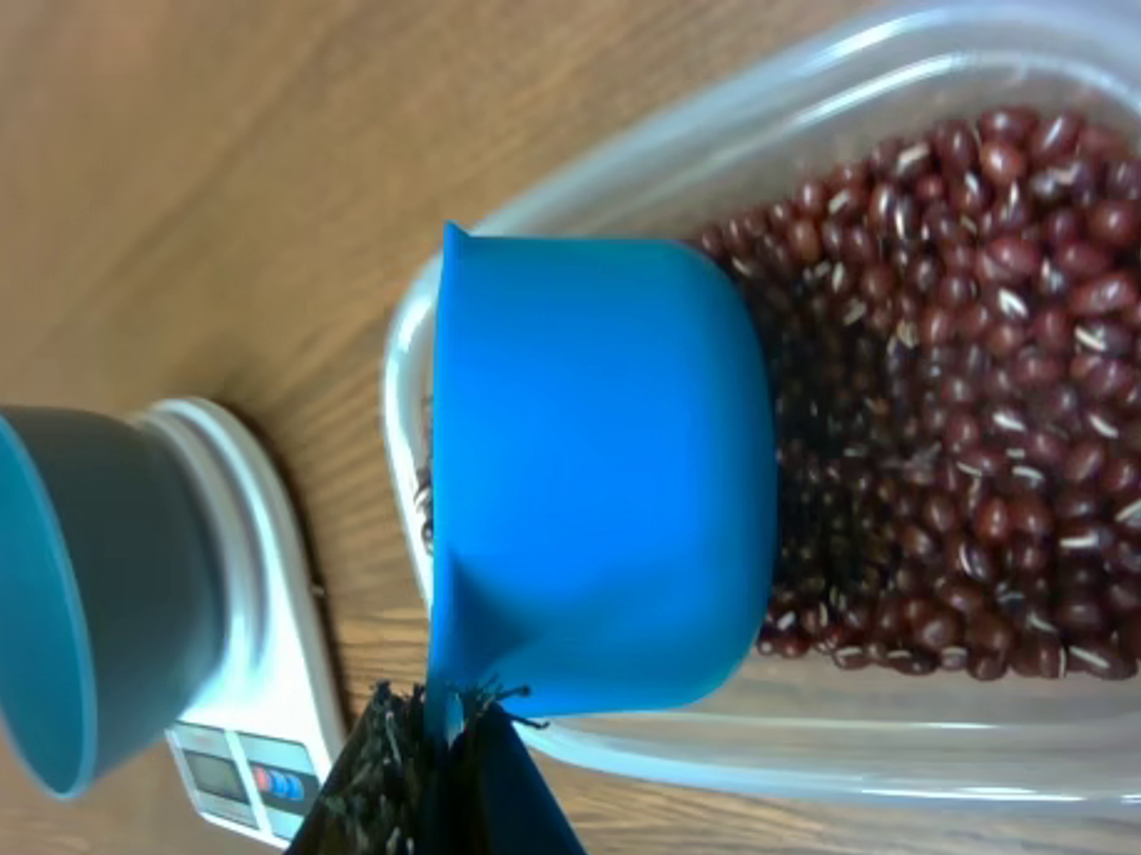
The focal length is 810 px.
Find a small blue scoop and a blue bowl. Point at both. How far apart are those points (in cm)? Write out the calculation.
Small blue scoop: pixel (599, 402), depth ~ 11.3 cm
Blue bowl: pixel (90, 574), depth ~ 28.0 cm
Difference in the image plane ~ 15.6 cm
Depth difference = 28.0 - 11.3 = 16.7 cm
Distance = sqrt(difference in the image plane**2 + depth difference**2) = sqrt(15.6**2 + 16.7**2) = 22.9 cm
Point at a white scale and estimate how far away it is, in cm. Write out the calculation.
Location: (255, 736)
Edges: (226, 412), (266, 841)
Span in pixels = sqrt((266 - 226)**2 + (841 - 412)**2) = 431 px
Actual span ~ 21.0 cm
Depth = focal length * actual span / span in pixels = 810 * 21.0 / 431 = 39.5 cm
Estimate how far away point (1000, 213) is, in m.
0.12
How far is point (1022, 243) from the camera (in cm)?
12.3
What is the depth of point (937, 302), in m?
0.14
